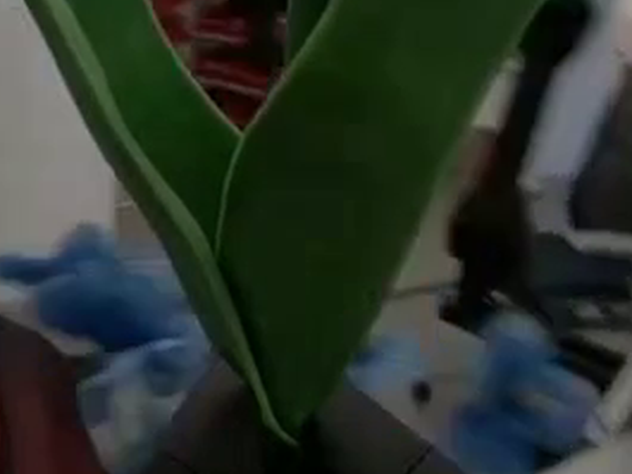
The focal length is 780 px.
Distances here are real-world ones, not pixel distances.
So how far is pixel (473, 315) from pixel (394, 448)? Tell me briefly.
952 mm or so.
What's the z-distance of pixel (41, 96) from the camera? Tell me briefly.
Close to 2602 mm.
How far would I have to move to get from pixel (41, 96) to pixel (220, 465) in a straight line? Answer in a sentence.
They're about 2754 mm apart.
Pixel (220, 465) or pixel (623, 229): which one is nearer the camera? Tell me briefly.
Pixel (220, 465).
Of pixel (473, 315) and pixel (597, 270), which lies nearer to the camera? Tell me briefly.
Should be pixel (473, 315).
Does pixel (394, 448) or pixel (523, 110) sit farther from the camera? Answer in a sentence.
Pixel (523, 110) is the farther one.
